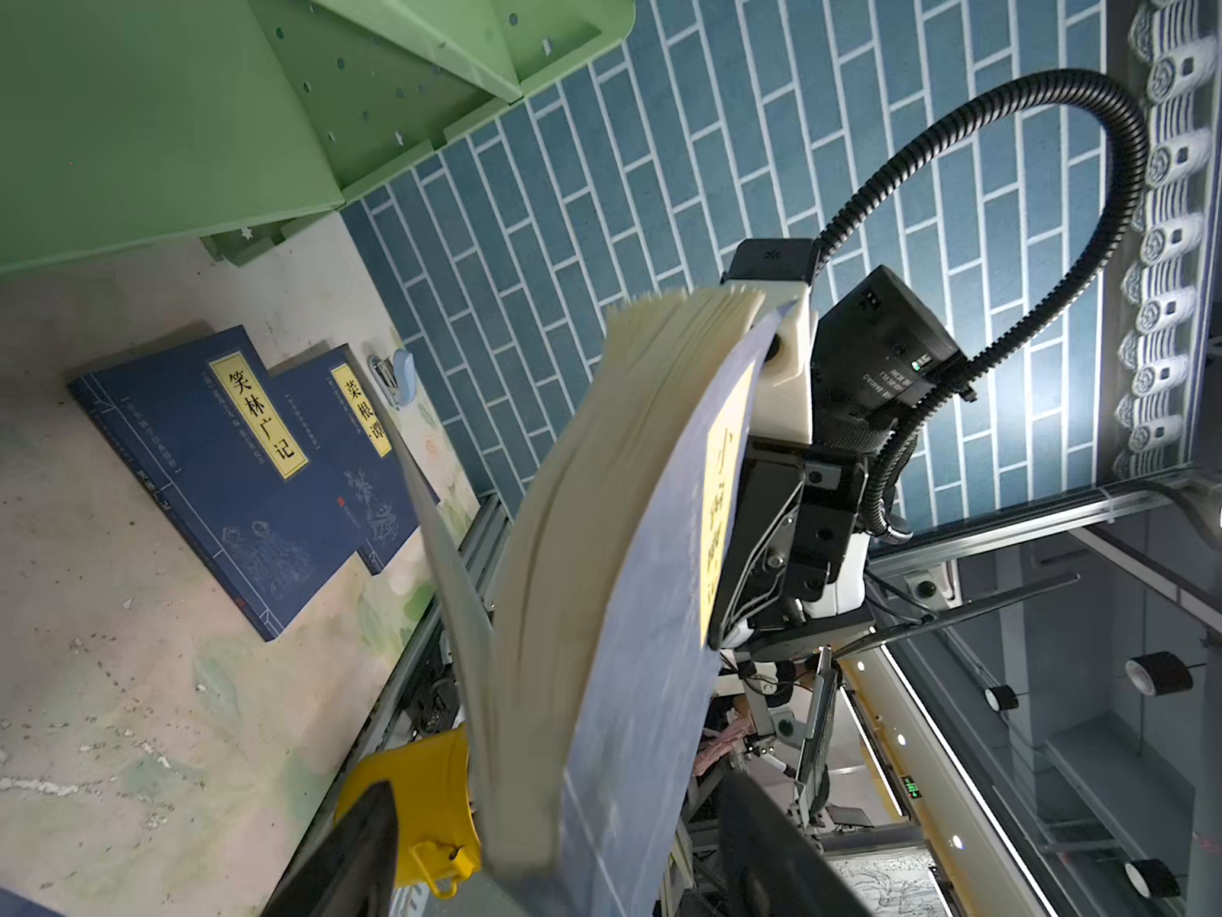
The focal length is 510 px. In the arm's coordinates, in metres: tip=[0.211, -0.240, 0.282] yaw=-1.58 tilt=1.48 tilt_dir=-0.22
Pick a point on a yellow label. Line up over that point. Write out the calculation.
Yellow label: pixel (238, 380)
Where the gripper would land: left of the image
Offset right in the image ≈ -0.021 m (measured parallel to the ground, though from here the point appears right of the landing spot)
Offset up in the image ≈ 0.316 m
Image right, in the arm's axes = (cos(yaw), sin(yaw)) = (cos(-1.58), sin(-1.58)) = (-0.009, -1.000)
Image up, in the arm's axes = (-sin(yaw), cos(yaw)) = (1.000, -0.009)
Move = offset right · image right + offset up · image up = -0.021 · (-0.009, -1.000) + 0.316 · (1.000, -0.009) = (0.316, 0.018) m
Target = tip + move = (0.211, -0.240) + (0.316, 0.018) = (0.527, -0.222) m
Length of the move = √(0.316² + 0.018²) = 0.317 m
Already lined up (within 0.02 m)? 0.317 ≥ 0.02, so no
